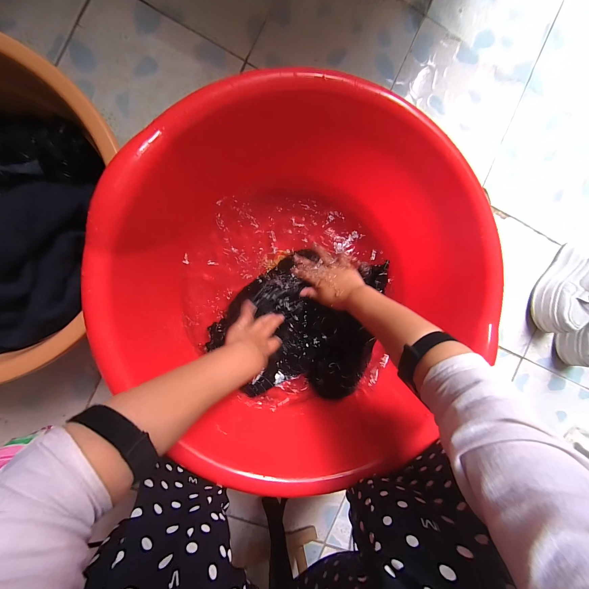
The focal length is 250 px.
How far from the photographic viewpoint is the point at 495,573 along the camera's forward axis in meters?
0.169

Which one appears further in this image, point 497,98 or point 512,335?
point 512,335

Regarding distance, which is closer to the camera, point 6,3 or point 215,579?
point 215,579

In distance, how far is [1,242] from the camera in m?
0.337

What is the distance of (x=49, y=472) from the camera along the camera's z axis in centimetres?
16.8

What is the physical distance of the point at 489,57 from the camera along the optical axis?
1.911 feet

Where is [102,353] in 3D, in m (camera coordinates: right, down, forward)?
(-0.235, 0.072, 0.305)

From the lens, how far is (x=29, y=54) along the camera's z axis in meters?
0.307

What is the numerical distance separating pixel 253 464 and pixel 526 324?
2.364 feet

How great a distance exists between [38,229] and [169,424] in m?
0.353

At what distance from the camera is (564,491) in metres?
0.164

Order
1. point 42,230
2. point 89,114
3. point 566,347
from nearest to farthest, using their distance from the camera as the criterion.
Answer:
point 89,114 < point 42,230 < point 566,347

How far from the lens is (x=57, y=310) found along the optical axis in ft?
1.200

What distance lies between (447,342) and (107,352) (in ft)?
1.349

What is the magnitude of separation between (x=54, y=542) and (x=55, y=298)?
32.8 centimetres

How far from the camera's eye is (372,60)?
1.810 feet

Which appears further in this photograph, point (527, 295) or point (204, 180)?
point (527, 295)

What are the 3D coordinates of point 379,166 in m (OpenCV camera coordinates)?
(0.145, -0.218, 0.426)

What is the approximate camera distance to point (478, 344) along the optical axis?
1.256 ft

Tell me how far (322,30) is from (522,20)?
0.483 meters

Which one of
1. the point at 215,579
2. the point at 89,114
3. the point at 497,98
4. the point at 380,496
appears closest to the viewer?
the point at 215,579

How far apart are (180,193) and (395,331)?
15.46 inches

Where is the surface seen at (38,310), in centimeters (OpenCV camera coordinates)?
(-36.5, 2.3, 35.5)
